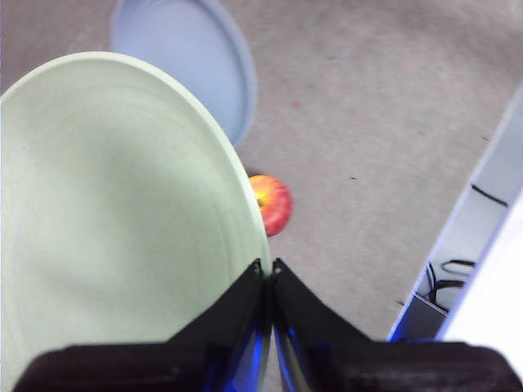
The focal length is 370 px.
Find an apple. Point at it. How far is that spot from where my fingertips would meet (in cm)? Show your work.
Where the fingertips would meet: pixel (267, 271), depth ≈ 13.3 cm
Apple: pixel (273, 195), depth ≈ 42.2 cm
Forward = object depth - fingertip depth = 42.2 - 13.3 = 28.9 cm
Right of the fingertips ≈ 0.7 cm
Down from the fingertips ≈ -2.8 cm
Total distance = √(forward² + right² + down²) = √(28.9² + 0.7² + (-2.8)²) = 29.0 cm
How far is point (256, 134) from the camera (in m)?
0.517
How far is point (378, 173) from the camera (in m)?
0.492
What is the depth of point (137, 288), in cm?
17.8
